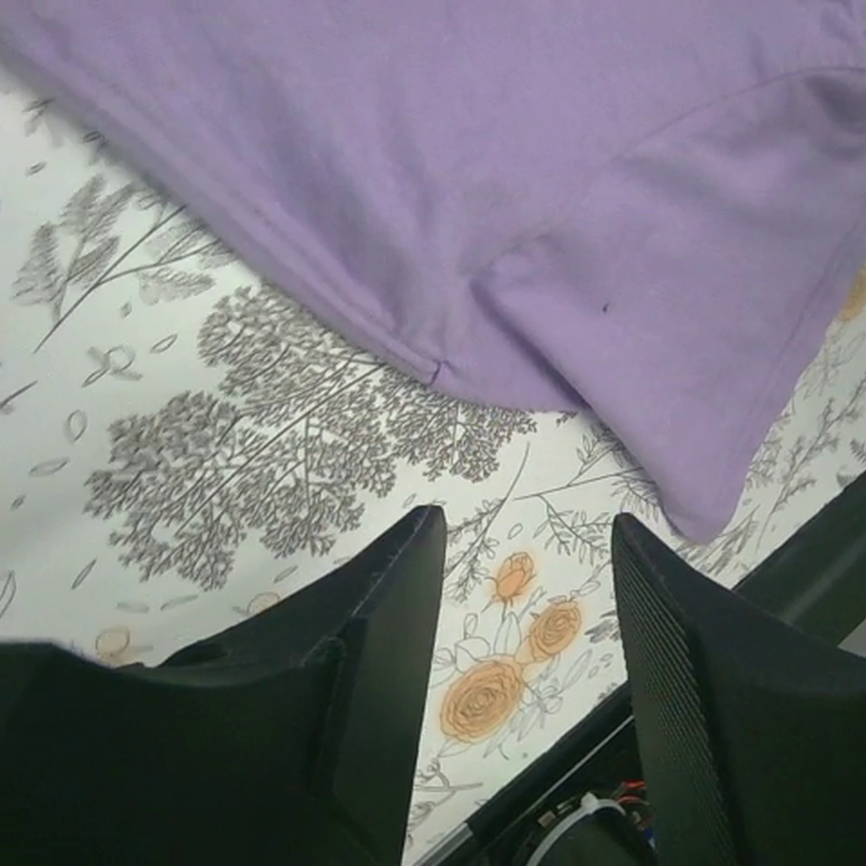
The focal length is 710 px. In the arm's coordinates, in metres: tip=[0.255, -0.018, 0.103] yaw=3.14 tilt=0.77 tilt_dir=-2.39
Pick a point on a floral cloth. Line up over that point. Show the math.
Floral cloth: pixel (184, 451)
Spot straight below the gripper: (358, 409)
Offset right in the picture: about -0.050 m
Offset up in the picture: about -0.002 m
Picture right, in the arm's axes = (cos(yaw), sin(yaw)) = (cos(3.14), sin(3.14)) = (-1.000, 0.002)
Picture up, in the arm's axes = (-sin(yaw), cos(yaw)) = (-0.002, -1.000)
Move = offset right * picture right + offset up * picture up = -0.050 * (-1.000, 0.002) + (-0.002) * (-0.002, -1.000) = (0.050, 0.002) m
Goal = tip + move = (0.255, -0.018) + (0.050, 0.002) = (0.305, -0.016) m
Length of the move = sqrt(0.050^2 + 0.002^2) = 0.050 m
Already lined up (within 0.02 m)? 0.050 >= 0.02, so no
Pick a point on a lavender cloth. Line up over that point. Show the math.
Lavender cloth: pixel (608, 206)
Spot straight below the gripper: (358, 409)
Offset right in the picture: about 0.094 m
Offset up in the picture: about 0.057 m
Picture right, in the arm's axes = (cos(yaw), sin(yaw)) = (cos(3.14), sin(3.14)) = (-1.000, 0.002)
Picture up, in the arm's axes = (-sin(yaw), cos(yaw)) = (-0.002, -1.000)
Move = offset right * picture right + offset up * picture up = 0.094 * (-1.000, 0.002) + 0.057 * (-0.002, -1.000) = (-0.094, -0.057) m
Goal = tip + move = (0.255, -0.018) + (-0.094, -0.057) = (0.161, -0.075) m
Length of the move = sqrt((-0.094)^2 + (-0.057)^2) = 0.110 m
Already lined up (within 0.02 m)? 0.110 >= 0.02, so no
